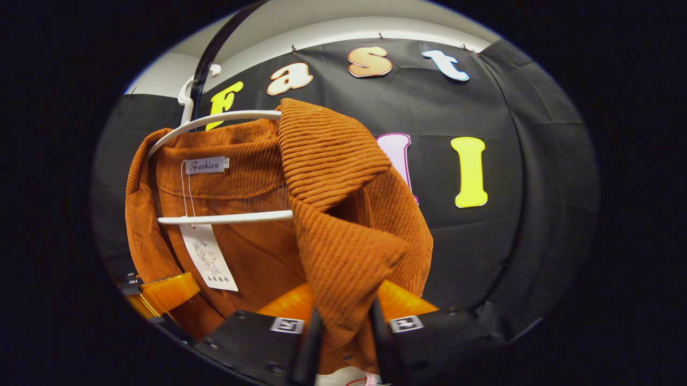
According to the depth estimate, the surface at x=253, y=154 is 11.6 cm from the camera.
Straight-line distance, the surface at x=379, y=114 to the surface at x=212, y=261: 61.9 cm.
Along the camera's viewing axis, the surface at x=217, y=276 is 11.9 cm out.
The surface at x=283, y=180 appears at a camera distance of 12.1 cm.
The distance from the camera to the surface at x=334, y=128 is 9.6 cm.
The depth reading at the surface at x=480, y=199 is 46.4 cm.
